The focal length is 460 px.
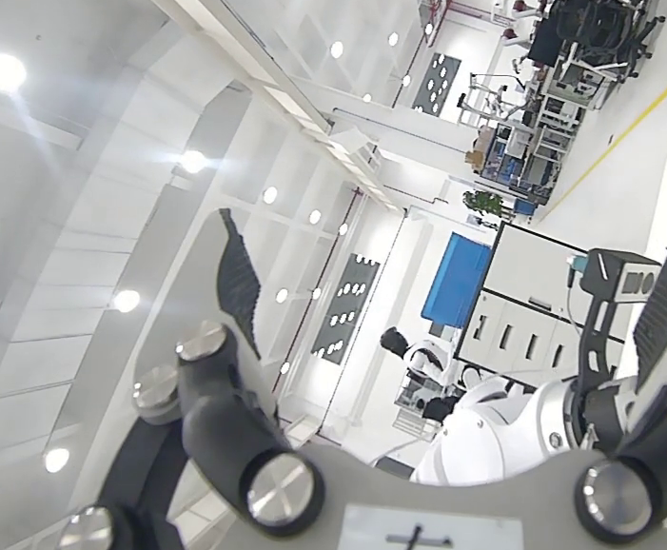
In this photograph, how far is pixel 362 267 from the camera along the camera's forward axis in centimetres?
676.3

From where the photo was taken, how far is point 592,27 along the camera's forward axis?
3.833 metres

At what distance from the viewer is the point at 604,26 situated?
3.846m

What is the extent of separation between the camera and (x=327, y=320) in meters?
6.873

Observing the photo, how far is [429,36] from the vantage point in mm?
6043

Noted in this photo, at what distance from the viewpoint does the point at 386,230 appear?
668.8 centimetres

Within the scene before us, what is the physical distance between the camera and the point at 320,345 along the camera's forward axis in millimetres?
6890
